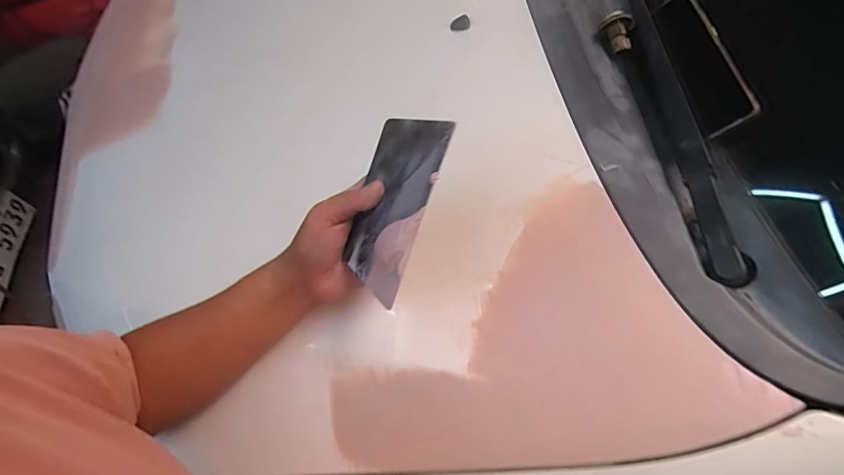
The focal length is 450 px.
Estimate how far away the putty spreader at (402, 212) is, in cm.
35.7
